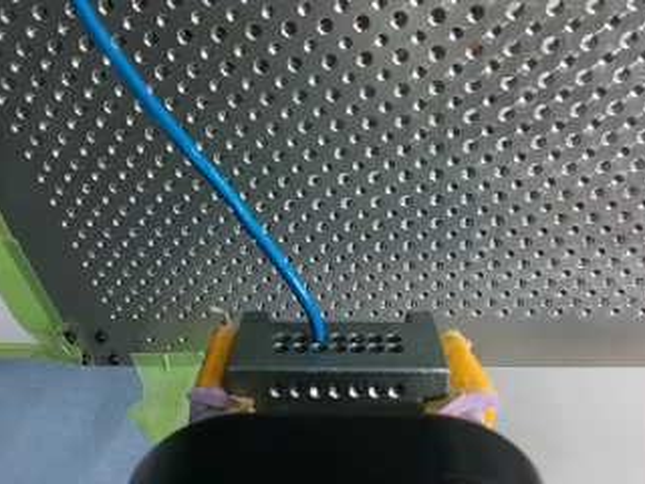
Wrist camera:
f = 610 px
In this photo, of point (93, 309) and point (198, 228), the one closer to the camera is point (198, 228).
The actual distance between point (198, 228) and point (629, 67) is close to 29.3 cm.
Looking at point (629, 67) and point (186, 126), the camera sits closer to point (629, 67).
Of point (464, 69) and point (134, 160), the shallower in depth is point (464, 69).
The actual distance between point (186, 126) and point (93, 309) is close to 21.1 cm.
